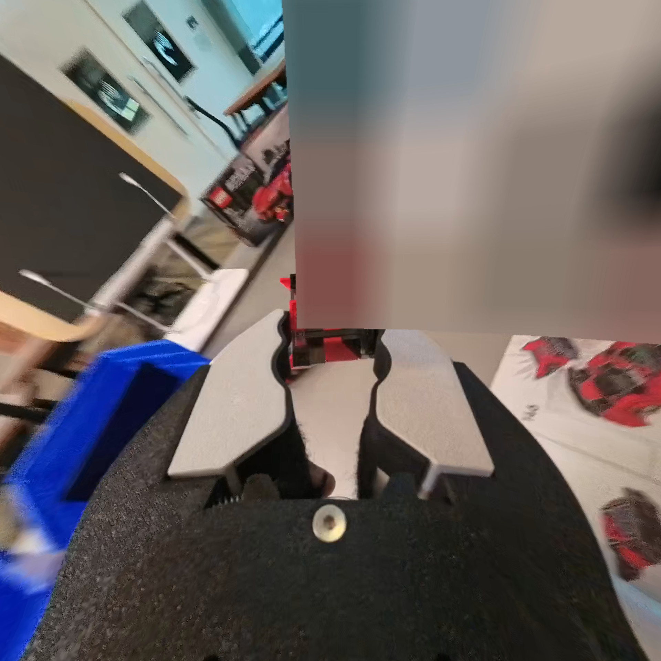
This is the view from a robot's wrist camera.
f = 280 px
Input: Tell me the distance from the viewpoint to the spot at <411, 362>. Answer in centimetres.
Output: Roughly 9.3 centimetres.
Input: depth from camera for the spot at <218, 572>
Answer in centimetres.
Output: About 4.4 centimetres.
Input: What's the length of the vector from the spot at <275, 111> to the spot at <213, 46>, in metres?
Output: My estimate is 5.577 metres.
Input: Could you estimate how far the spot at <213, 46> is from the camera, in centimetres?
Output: Looks like 419.8 centimetres.
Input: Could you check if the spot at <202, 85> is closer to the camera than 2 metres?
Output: No
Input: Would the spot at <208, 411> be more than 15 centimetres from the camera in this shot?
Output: No
